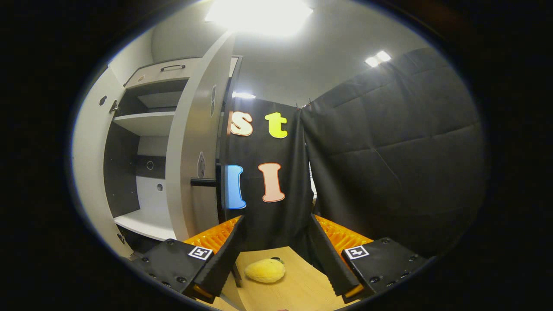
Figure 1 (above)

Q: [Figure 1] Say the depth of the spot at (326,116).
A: 88.2 cm
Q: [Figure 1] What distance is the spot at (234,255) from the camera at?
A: 9.1 cm
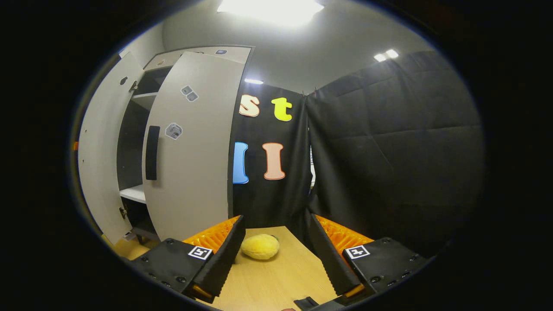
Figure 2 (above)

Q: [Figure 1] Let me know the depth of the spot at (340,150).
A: 76.3 cm
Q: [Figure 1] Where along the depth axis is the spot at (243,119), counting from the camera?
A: 94.7 cm
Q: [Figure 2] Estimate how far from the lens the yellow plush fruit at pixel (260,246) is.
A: 49.6 cm
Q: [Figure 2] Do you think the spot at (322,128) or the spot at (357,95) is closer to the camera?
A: the spot at (357,95)
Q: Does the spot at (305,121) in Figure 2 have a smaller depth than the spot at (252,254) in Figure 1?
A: no
